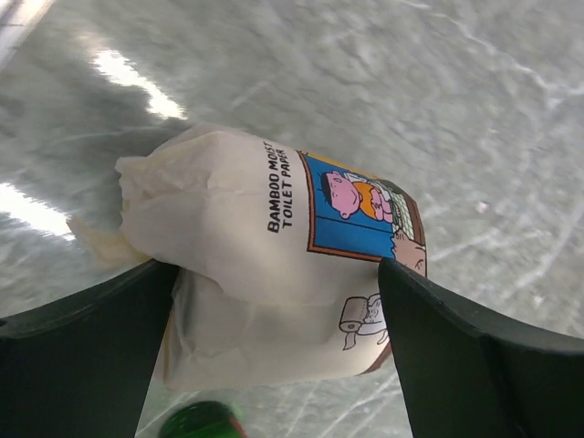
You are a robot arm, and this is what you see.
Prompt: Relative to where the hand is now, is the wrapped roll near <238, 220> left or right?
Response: left

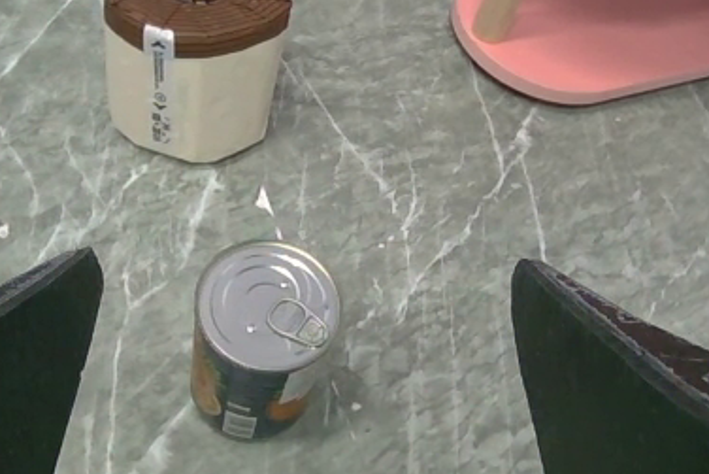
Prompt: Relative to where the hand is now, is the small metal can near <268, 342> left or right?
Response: left

